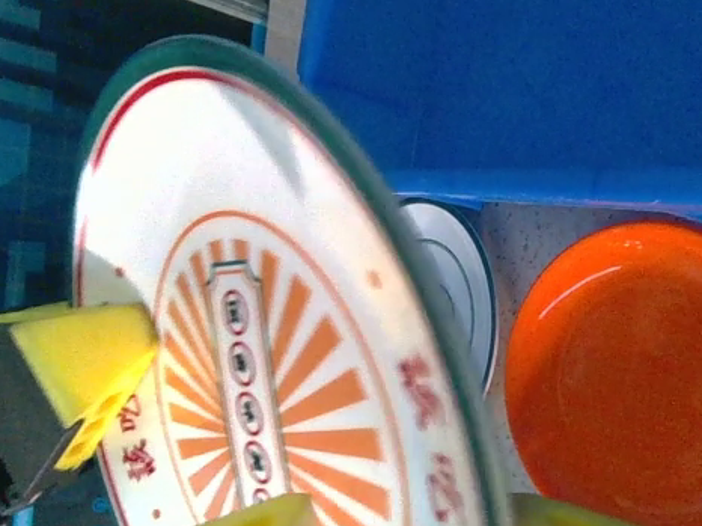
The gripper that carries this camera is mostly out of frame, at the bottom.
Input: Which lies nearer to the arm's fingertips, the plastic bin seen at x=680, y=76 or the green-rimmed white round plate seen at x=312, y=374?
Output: the green-rimmed white round plate
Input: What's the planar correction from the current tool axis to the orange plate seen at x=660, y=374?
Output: 118mm right, 76mm down
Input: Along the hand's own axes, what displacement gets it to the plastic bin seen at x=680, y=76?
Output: 127mm right, 47mm up, 222mm forward
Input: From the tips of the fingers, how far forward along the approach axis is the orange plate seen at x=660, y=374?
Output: 160mm
